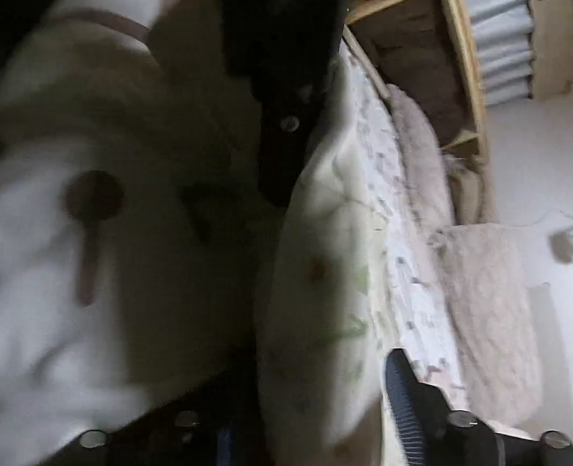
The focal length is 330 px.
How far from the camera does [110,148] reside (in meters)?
0.105

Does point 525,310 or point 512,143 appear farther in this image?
point 512,143

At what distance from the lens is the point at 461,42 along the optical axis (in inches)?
24.55

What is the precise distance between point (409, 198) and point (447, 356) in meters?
0.365

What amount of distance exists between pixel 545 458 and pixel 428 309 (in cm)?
59.0

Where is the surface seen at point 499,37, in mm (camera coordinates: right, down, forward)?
(743, -760, 881)

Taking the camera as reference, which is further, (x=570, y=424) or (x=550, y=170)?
(x=550, y=170)

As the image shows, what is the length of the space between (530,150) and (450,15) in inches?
36.60

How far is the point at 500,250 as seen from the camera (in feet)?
2.831

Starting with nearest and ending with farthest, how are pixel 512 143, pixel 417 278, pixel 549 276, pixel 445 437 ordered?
pixel 445 437, pixel 417 278, pixel 549 276, pixel 512 143

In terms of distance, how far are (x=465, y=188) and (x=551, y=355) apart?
753mm

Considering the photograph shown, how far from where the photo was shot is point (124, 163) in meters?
0.109

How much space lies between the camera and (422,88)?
2.640 feet

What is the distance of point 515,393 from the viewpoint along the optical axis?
0.693m

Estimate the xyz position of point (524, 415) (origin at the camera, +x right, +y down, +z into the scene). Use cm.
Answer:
(68.8, 52.2, 67.2)

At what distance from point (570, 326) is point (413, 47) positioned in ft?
3.784

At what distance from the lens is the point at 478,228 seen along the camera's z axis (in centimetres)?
88.8

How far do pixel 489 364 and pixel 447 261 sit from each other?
318 mm

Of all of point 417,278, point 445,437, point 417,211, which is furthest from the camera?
point 417,211

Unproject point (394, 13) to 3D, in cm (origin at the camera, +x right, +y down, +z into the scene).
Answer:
(21.6, -49.1, 58.2)

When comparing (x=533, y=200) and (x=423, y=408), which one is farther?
(x=533, y=200)

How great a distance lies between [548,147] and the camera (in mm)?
1102

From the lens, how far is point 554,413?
2.712ft
